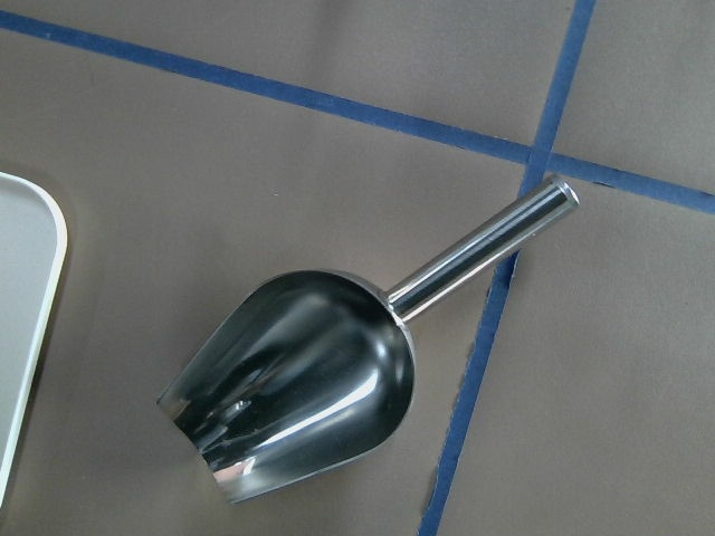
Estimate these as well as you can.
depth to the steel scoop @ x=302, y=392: 10.6 in.
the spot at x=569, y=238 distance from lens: 10.9 in.
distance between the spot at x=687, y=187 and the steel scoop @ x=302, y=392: 9.1 in.
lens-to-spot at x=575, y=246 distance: 10.9 in.
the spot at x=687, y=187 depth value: 10.7 in.
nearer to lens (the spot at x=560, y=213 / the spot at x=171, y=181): The spot at x=560, y=213.
